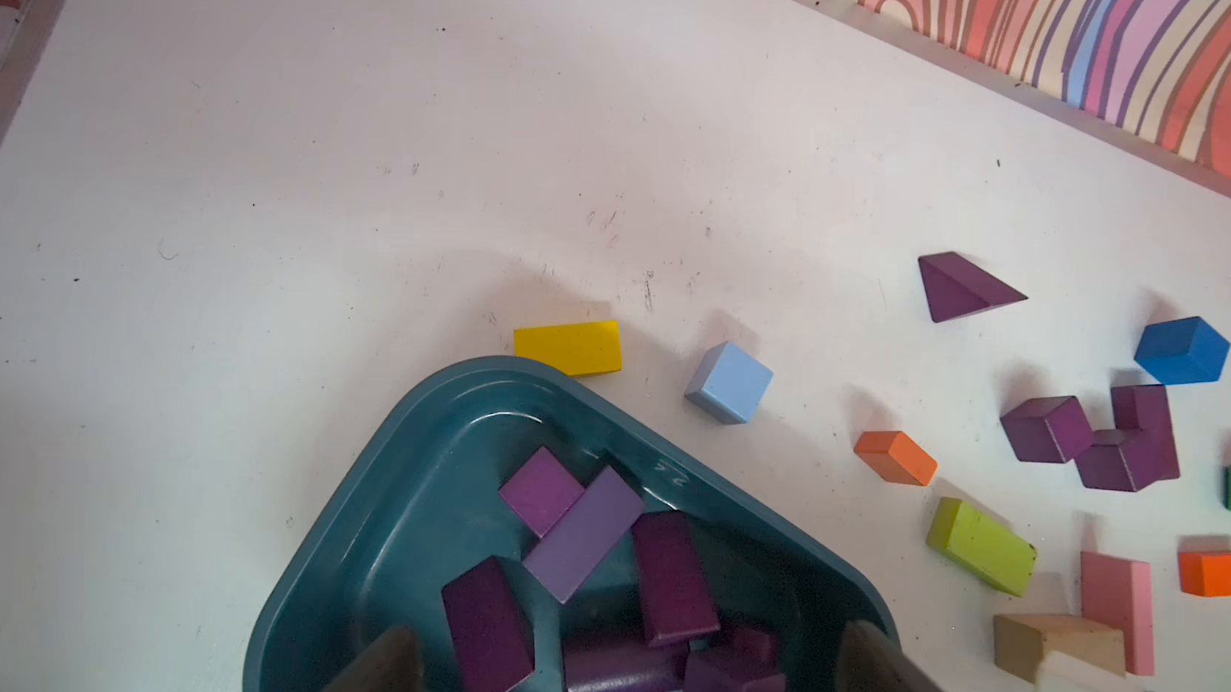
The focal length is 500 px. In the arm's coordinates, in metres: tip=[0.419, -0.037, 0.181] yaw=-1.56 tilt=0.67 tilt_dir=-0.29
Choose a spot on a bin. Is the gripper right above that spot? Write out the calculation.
Bin: at (379, 461)
Where the gripper would land: (557, 539)
Offset right in the image ≈ -0.072 m
Offset up in the image ≈ 0.035 m
Image right, in the arm's axes = (cos(yaw), sin(yaw)) = (cos(-1.56), sin(-1.56)) = (0.011, -1.000)
Image up, in the arm's axes = (-sin(yaw), cos(yaw)) = (1.000, 0.011)
Move = offset right × image right + offset up × image up = -0.072 × (0.011, -1.000) + 0.035 × (1.000, 0.011) = (0.034, 0.072) m
Target = tip + move = (0.419, -0.037) + (0.034, 0.072) = (0.453, 0.035) m
Length of the move = √(0.034² + 0.072²) = 0.080 m
Lined up (within 0.02 m)? 0.080 ≥ 0.02, so no
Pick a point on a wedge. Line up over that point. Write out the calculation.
Wedge: at (969, 289)
Where the gripper would land: (557, 539)
Offset right in the image ≈ 0.236 m
Offset up in the image ≈ 0.127 m
Image right, in the arm's axes = (cos(yaw), sin(yaw)) = (cos(-1.56), sin(-1.56)) = (0.011, -1.000)
Image up, in the arm's axes = (-sin(yaw), cos(yaw)) = (1.000, 0.011)
Move = offset right × image right + offset up × image up = 0.236 × (0.011, -1.000) + 0.127 × (1.000, 0.011) = (0.130, -0.235) m
Target = tip + move = (0.419, -0.037) + (0.130, -0.235) = (0.549, -0.272) m
Length of the move = √(0.130² + (-0.235)²) = 0.269 m
Already lined up (within 0.02 m)? 0.269 ≥ 0.02, so no
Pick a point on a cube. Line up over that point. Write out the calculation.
Cube: at (1044, 428)
Where the gripper would land: (557, 539)
Offset right in the image ≈ 0.288 m
Offset up in the image ≈ 0.052 m
Image right, in the arm's axes = (cos(yaw), sin(yaw)) = (cos(-1.56), sin(-1.56)) = (0.011, -1.000)
Image up, in the arm's axes = (-sin(yaw), cos(yaw)) = (1.000, 0.011)
Move = offset right × image right + offset up × image up = 0.288 × (0.011, -1.000) + 0.052 × (1.000, 0.011) = (0.055, -0.287) m
Target = tip + move = (0.419, -0.037) + (0.055, -0.287) = (0.474, -0.324) m
Length of the move = √(0.055² + (-0.287)²) = 0.292 m
Already lined up (within 0.02 m)? 0.292 ≥ 0.02, so no
